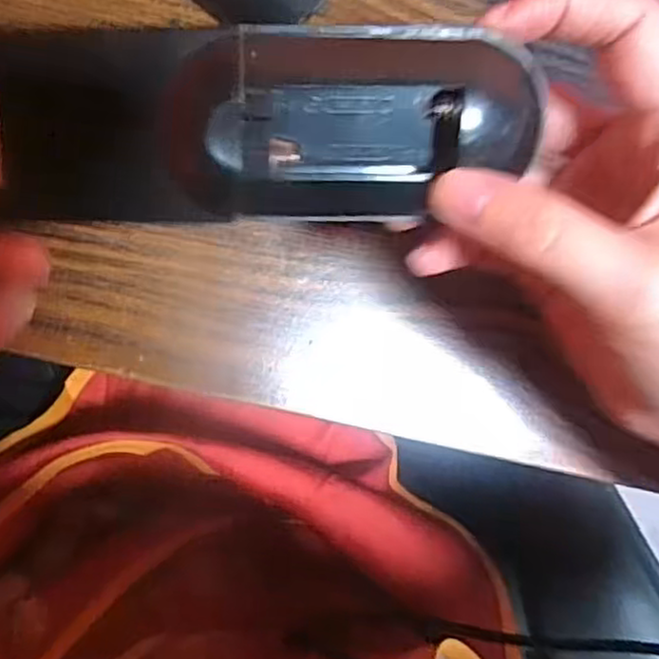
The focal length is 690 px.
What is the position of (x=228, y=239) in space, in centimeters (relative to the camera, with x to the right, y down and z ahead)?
(-3.8, -3.4, 25.1)

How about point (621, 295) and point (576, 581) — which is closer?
point (621, 295)

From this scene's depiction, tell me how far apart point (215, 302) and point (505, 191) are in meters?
0.119

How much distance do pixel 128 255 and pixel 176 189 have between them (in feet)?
0.259

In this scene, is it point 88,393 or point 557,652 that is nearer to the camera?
point 88,393

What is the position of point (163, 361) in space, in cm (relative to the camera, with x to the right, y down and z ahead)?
(-6.2, 1.1, 24.9)

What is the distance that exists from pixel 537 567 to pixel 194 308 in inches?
13.74

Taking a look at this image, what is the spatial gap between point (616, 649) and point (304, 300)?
1.148 ft

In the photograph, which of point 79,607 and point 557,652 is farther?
point 557,652

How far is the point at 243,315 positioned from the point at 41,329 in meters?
0.073

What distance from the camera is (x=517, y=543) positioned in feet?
1.670

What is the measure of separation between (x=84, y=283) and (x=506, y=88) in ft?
0.500

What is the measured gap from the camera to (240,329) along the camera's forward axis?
0.255 metres

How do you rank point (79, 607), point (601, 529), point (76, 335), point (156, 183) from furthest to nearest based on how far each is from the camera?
point (601, 529)
point (79, 607)
point (76, 335)
point (156, 183)

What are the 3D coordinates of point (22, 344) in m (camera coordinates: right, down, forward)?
(-0.109, 0.005, 0.231)

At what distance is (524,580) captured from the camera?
1.663 ft

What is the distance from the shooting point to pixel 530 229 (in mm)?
169

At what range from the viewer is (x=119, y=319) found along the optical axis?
0.243 meters

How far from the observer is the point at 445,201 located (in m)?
0.174

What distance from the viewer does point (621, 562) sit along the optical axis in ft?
1.583

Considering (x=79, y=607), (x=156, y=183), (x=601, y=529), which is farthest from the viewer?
(x=601, y=529)

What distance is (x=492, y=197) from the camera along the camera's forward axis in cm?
17.2

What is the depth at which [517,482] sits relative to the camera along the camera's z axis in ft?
1.671
